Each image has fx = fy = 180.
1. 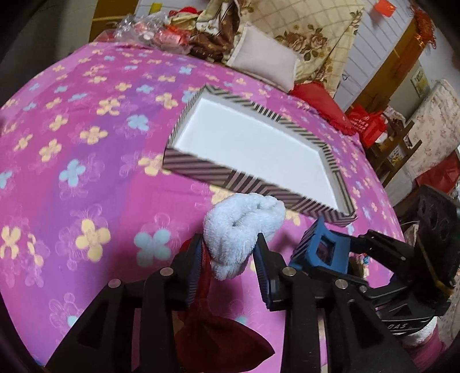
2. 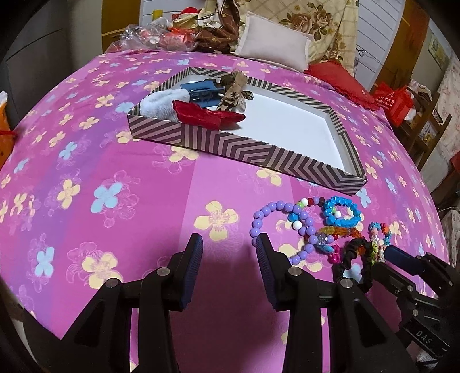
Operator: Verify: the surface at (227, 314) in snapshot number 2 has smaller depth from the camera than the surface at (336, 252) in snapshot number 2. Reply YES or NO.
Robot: YES
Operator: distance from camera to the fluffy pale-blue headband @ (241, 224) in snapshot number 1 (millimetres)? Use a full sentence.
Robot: The fluffy pale-blue headband @ (241, 224) in snapshot number 1 lies at roughly 116 millimeters from the camera.
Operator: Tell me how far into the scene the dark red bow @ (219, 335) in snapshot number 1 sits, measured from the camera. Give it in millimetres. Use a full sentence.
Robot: In camera coordinates, the dark red bow @ (219, 335) in snapshot number 1 has a depth of 74 millimeters.
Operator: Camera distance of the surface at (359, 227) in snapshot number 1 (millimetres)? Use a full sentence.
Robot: The camera sees the surface at (359, 227) in snapshot number 1 at a depth of 316 millimeters.
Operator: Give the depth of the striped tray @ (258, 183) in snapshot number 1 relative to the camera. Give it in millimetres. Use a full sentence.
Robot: Seen from the camera, the striped tray @ (258, 183) in snapshot number 1 lies at a depth of 206 millimeters.
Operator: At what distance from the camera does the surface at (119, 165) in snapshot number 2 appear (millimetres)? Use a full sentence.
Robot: Looking through the camera, the surface at (119, 165) in snapshot number 2 is about 180 millimeters away.
